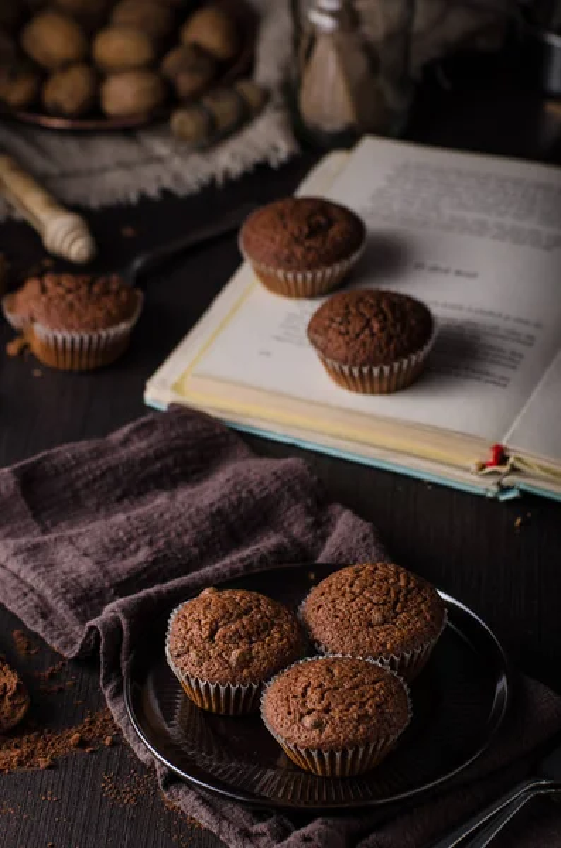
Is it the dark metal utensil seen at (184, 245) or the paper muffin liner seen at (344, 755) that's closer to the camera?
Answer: paper muffin liner
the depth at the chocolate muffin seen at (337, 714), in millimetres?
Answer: 864
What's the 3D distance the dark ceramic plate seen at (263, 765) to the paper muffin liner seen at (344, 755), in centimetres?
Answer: 4.2
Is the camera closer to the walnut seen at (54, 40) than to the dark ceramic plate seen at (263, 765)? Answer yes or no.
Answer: no
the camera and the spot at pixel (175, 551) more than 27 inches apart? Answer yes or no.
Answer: yes
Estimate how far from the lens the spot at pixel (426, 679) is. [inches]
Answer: 36.4
